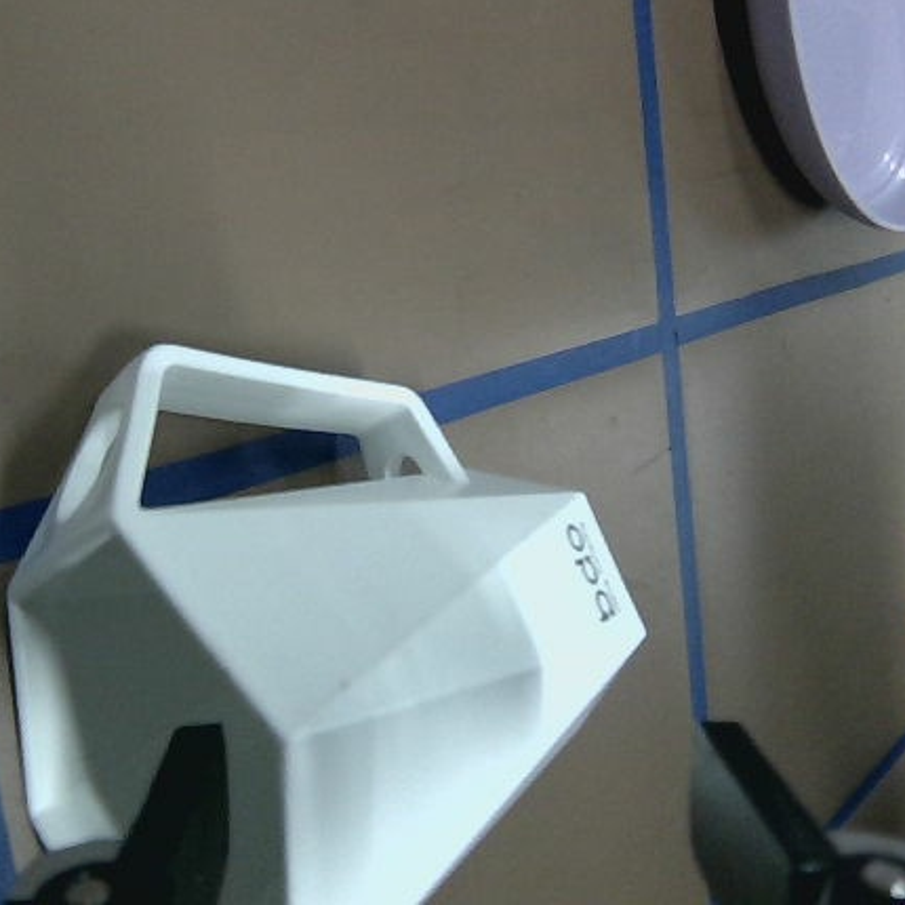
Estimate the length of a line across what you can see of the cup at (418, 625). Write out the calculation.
True size ≈ 12.4 cm
Opposite edges: (9, 625), (642, 625)
Size in pixels = 642 − 9 = 633 px
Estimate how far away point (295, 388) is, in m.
0.198
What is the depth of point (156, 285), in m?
0.194
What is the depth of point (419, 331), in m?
0.245
